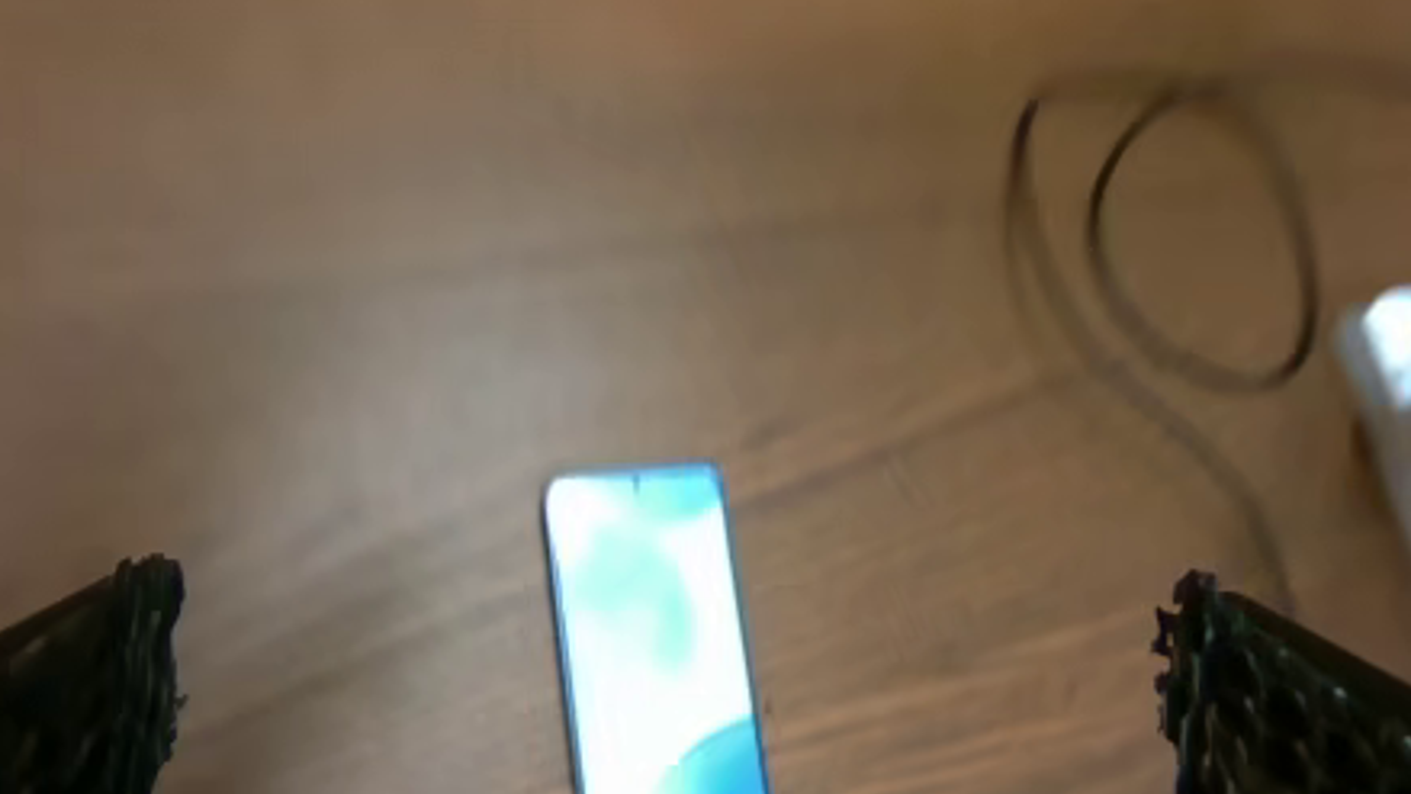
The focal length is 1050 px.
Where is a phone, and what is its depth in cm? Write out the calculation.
Location: (660, 708)
Endpoints: (563, 671), (745, 646)
Span in pixels = √((745 − 563)² + (671 − 646)²) = 184 px
Physical span ≈ 7.4 cm
Depth = focal length × physical span ÷ span in pixels = 1050 × 7.4 ÷ 184 = 42.2 cm
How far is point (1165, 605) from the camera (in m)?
0.507
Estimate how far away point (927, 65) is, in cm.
54.8
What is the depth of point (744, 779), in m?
0.409
